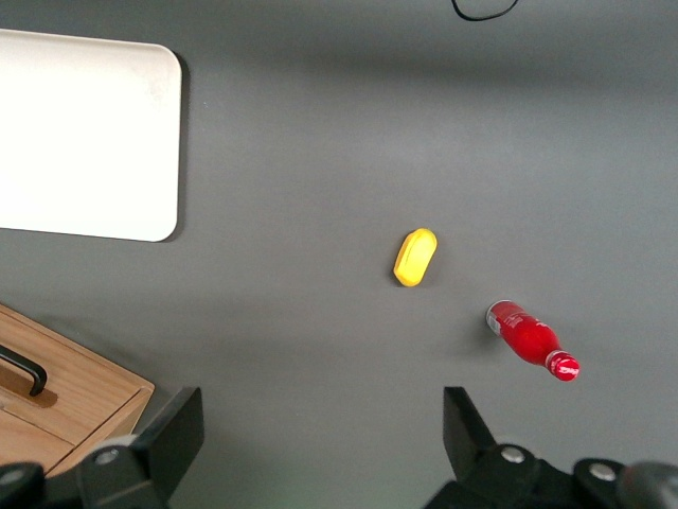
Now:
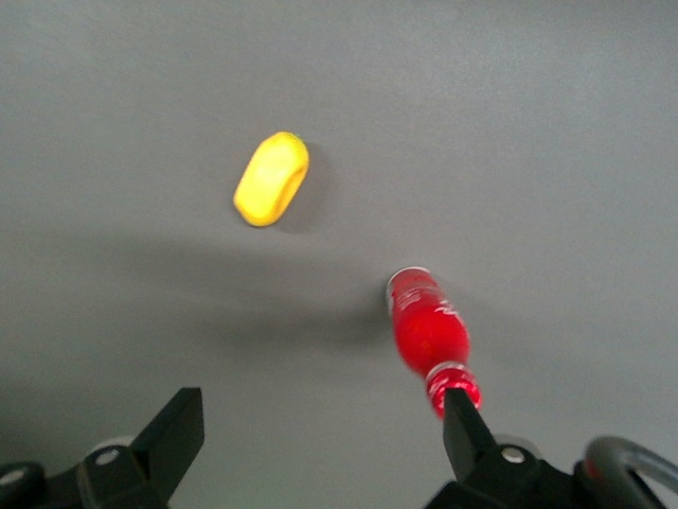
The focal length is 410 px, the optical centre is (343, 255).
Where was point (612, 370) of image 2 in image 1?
[641, 352]
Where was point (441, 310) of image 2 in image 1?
[539, 324]
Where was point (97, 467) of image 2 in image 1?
on the gripper
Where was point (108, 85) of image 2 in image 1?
[308, 212]
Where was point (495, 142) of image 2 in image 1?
[545, 218]
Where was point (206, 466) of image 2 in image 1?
[375, 451]
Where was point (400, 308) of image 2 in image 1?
[511, 326]
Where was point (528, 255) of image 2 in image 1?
[574, 283]
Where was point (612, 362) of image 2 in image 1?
[640, 346]
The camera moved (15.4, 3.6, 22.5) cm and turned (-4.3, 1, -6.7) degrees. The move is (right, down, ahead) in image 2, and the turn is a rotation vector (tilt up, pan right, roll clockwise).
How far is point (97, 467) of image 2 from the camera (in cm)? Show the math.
In image 1: it moves with the camera, so can't triangulate
Depth by eye ≈ 9.3 cm
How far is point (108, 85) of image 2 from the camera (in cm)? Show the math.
In image 1: (308, 212)
Lens distortion: small
Corrected for the turn = (308, 212) rotated by (4.3, -1, 6.7) degrees = (308, 176)
Shift in x = 308 - 108 = 200 px
Pixels from centre = 308 - 343 = -35 px
Depth = (focal length * move right - pixels from centre * move ahead) / shift = (410 * 15.4 - (-35) * 22.5) / 200 = (6314 - (-787.5)) / 200 = 7101.5 / 200 = 35.5 cm
